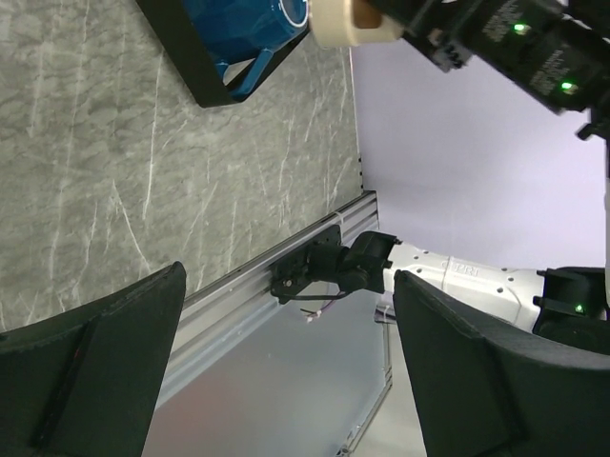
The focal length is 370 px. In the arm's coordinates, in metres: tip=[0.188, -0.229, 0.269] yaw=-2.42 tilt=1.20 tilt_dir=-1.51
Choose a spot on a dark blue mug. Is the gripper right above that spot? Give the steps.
Dark blue mug: pixel (240, 30)
Spot straight below the gripper: (20, 240)
Error right in the image ≈ 0.124 m
Error up in the image ≈ 0.180 m
Image right, in the arm's axes = (cos(yaw), sin(yaw)) = (cos(-2.42), sin(-2.42)) = (-0.751, -0.661)
Image up, in the arm's axes = (-sin(yaw), cos(yaw)) = (0.661, -0.751)
Move = error right × image right + error up × image up = 0.124 × (-0.751, -0.661) + 0.180 × (0.661, -0.751) = (0.026, -0.217) m
Goal = tip + move = (0.188, -0.229) + (0.026, -0.217) = (0.214, -0.446) m
Length of the move = √(0.026² + (-0.217)²) = 0.219 m
Lined up (within 0.02 m)? 0.219 ≥ 0.02, so no
